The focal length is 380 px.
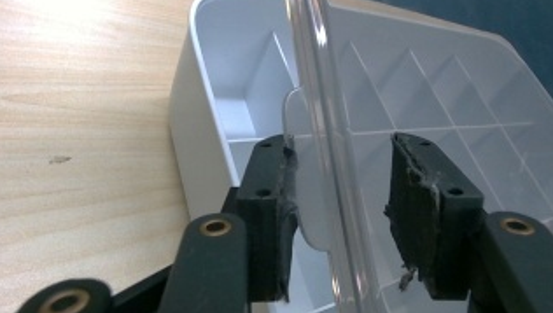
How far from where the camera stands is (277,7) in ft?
0.684

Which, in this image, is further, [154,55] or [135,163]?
[154,55]

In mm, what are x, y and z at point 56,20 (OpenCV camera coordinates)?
(-131, -82, 236)

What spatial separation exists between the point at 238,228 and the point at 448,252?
0.041 metres

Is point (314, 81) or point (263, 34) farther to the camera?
point (263, 34)

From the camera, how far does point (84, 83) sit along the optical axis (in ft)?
0.732

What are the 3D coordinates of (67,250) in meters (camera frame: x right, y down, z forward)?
(-0.092, 0.042, 0.179)

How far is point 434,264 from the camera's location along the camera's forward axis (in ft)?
0.241

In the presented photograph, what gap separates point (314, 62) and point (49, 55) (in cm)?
18.9

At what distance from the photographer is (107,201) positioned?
19.7 centimetres

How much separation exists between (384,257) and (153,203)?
0.127 m

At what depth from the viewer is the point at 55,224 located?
0.599ft

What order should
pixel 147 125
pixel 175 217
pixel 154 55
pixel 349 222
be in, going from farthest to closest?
pixel 154 55
pixel 147 125
pixel 175 217
pixel 349 222

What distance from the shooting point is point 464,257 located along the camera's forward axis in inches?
2.82

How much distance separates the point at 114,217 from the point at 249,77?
11.4cm

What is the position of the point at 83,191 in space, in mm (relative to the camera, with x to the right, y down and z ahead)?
(-93, 17, 194)

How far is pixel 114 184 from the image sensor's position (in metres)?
0.202

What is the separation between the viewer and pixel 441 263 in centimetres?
7.3

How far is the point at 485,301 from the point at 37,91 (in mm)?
225

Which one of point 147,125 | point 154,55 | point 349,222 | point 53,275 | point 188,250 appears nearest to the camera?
point 188,250

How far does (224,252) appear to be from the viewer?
0.063 m

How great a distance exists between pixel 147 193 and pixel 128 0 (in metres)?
0.146

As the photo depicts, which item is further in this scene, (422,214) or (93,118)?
(93,118)
